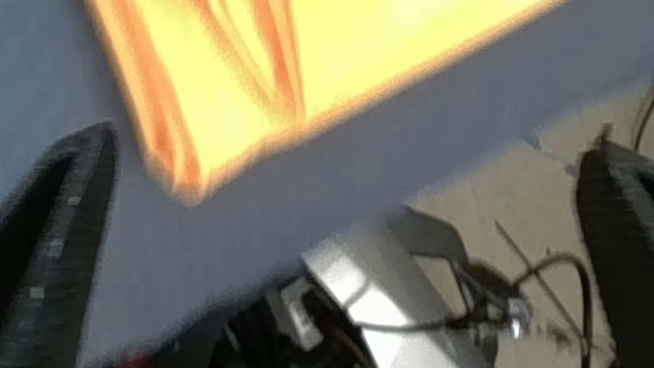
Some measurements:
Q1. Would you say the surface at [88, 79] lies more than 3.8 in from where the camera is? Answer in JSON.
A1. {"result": true}

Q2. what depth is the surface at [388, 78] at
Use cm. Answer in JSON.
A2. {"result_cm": 22.5}

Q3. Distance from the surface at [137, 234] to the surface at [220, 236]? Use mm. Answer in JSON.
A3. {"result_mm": 29}

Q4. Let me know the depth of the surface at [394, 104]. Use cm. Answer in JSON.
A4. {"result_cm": 24.7}

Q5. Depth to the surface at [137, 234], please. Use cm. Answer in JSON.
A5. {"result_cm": 21.5}

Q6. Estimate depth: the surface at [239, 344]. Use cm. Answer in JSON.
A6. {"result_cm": 65.6}

